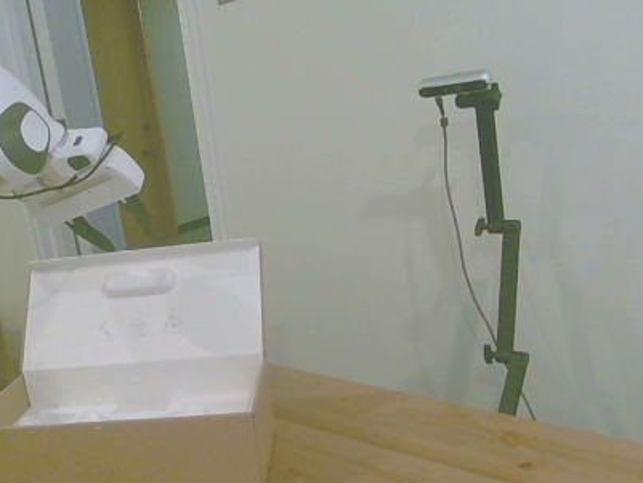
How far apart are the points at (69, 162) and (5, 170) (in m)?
0.121
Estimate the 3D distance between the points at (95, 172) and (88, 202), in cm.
7.0
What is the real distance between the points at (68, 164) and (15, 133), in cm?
12.1
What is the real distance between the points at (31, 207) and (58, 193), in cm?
6.0
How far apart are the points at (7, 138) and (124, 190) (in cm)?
20.7
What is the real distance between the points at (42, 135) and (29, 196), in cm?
17.6
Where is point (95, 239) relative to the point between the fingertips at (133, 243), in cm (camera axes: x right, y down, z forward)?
-6.1, -0.5, -1.2
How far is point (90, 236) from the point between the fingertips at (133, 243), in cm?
7.1
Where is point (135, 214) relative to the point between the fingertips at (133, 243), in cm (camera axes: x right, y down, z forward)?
1.5, -4.3, -6.5
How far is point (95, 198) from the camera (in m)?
0.968
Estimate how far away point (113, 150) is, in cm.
92.4
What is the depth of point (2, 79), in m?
0.831
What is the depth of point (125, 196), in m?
0.969
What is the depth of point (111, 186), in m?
0.948
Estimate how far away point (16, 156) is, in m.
0.786
